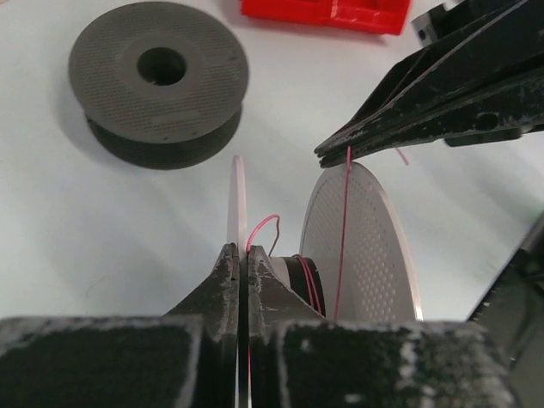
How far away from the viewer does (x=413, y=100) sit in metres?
0.18

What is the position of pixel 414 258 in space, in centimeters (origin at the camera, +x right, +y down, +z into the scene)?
(17.2, 6.6, 45.7)

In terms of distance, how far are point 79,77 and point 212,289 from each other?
379 mm

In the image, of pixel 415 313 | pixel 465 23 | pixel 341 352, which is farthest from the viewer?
pixel 465 23

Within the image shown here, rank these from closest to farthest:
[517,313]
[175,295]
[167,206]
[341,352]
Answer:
1. [341,352]
2. [175,295]
3. [167,206]
4. [517,313]

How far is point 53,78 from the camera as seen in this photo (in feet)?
1.48

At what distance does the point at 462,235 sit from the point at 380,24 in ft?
1.06

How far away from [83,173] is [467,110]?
389 mm

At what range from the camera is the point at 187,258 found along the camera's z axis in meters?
0.40

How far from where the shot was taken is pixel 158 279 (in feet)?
1.27

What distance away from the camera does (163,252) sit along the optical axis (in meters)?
0.40

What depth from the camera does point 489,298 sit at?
456mm

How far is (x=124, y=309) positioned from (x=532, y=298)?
1.560 feet

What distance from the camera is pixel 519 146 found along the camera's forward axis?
558 mm

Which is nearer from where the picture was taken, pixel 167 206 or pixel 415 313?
pixel 415 313

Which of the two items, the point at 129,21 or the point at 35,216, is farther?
the point at 129,21

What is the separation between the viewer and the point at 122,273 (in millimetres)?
381

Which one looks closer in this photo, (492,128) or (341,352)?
(341,352)

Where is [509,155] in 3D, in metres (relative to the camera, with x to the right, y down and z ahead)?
(0.339, -0.069, 0.547)

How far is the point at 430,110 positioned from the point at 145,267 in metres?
0.32

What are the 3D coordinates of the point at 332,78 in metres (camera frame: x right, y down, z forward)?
(0.085, -0.180, 0.536)

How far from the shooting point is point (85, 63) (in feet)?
1.28
